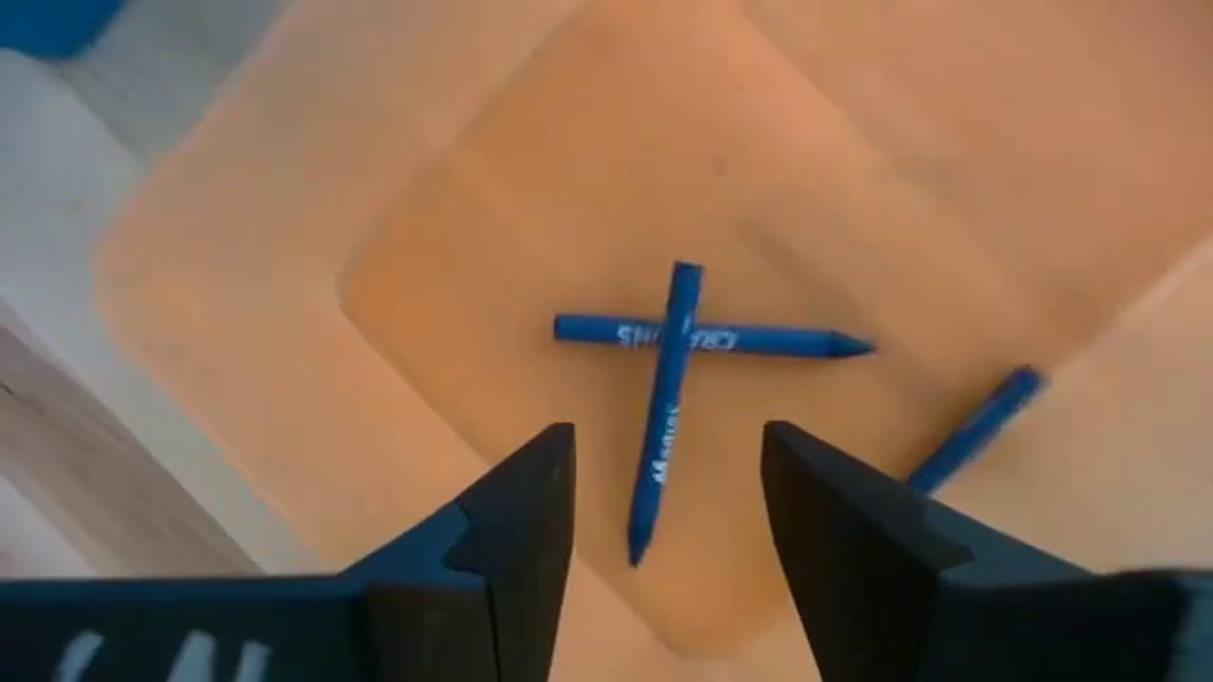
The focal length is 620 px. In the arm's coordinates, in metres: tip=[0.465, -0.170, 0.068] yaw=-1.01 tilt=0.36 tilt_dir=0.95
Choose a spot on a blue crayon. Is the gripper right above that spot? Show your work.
Blue crayon: at (688, 273)
Where the gripper would land: (690, 399)
Gap right in the image ≈ -0.001 m
Gap up in the image ≈ 0.036 m
Image right, in the arm's axes = (cos(yaw), sin(yaw)) = (cos(-1.01), sin(-1.01)) = (0.532, -0.847)
Image up, in the arm's axes = (-sin(yaw), cos(yaw)) = (0.847, 0.532)
Move = gap right × image right + gap up × image up = -0.001 × (0.532, -0.847) + 0.036 × (0.847, 0.532) = (0.030, 0.020) m
Target = tip + move = (0.465, -0.170) + (0.030, 0.020) = (0.495, -0.150) m
Distance to move = √(0.030² + 0.020²) = 0.036 m
Lined up (within 0.02 m)? 0.036 ≥ 0.02, so no
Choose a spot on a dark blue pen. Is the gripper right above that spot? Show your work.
Dark blue pen: at (630, 332)
Where the gripper would land: (690, 399)
Gap right in the image ≈ -0.017 m
Gap up in the image ≈ 0.019 m
Image right, in the arm's axes = (cos(yaw), sin(yaw)) = (cos(-1.01), sin(-1.01)) = (0.532, -0.847)
Image up, in the arm's axes = (-sin(yaw), cos(yaw)) = (0.847, 0.532)
Move = gap right × image right + gap up × image up = -0.017 × (0.532, -0.847) + 0.019 × (0.847, 0.532) = (0.007, 0.025) m
Target = tip + move = (0.465, -0.170) + (0.007, 0.025) = (0.472, -0.145) m
Distance to move = √(0.007² + 0.025²) = 0.026 m
Lined up (within 0.02 m)? 0.026 ≥ 0.02, so no
